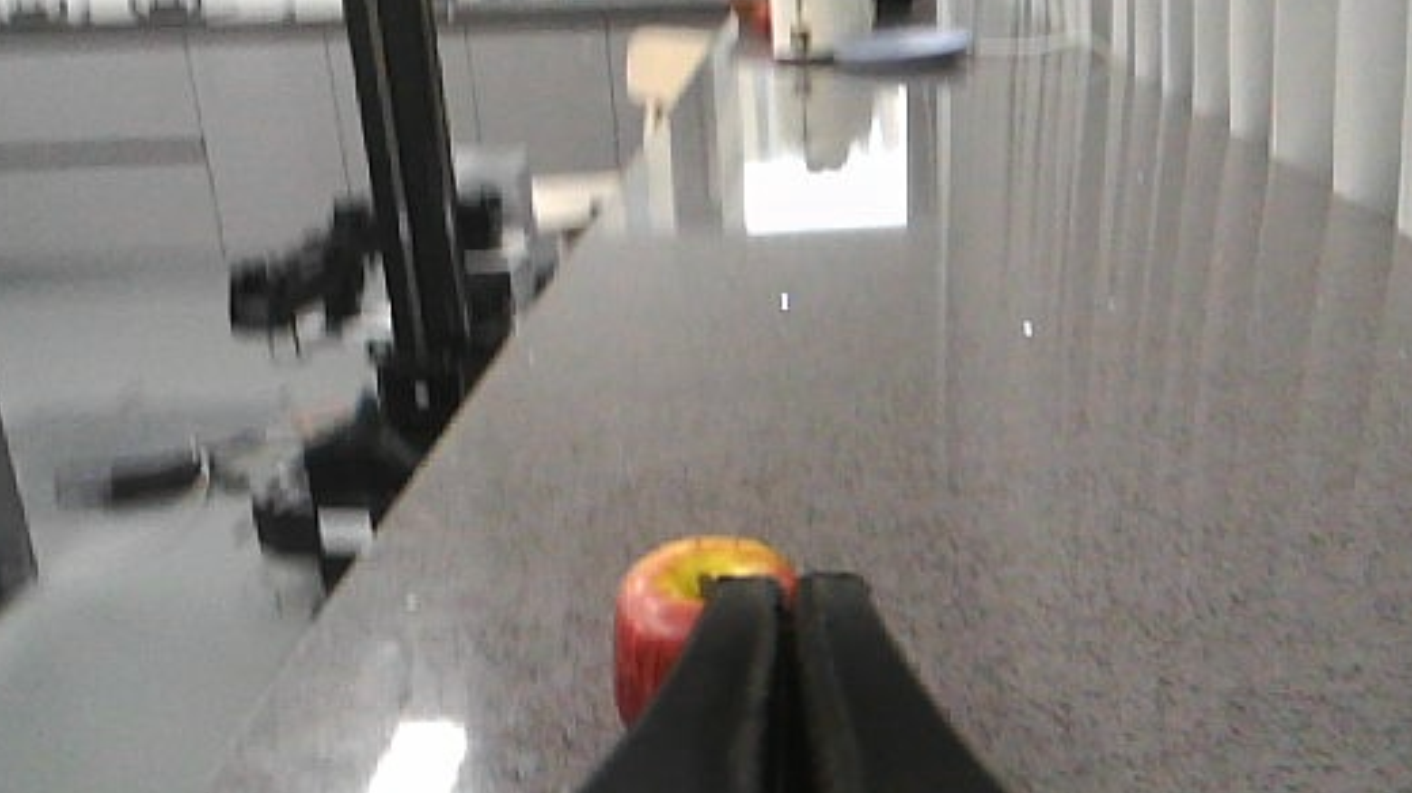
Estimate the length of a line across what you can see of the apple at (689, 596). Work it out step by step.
Actual size ≈ 6.4 cm
Endpoints: (614, 659), (756, 541)
Apparent size = √((756 - 614)² + (659 - 541)²) = 185 px
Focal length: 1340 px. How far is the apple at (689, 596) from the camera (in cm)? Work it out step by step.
Depth = focal length · actual size / apparent size = 1340 · 6.4 / 185 = 46.4 cm
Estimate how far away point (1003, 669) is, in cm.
49.3
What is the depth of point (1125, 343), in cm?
80.5
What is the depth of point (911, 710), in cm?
9.5
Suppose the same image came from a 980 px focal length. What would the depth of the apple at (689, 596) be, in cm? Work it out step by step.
Depth = focal length · actual size / apparent size = 980 · 6.4 / 185 = 33.9 cm
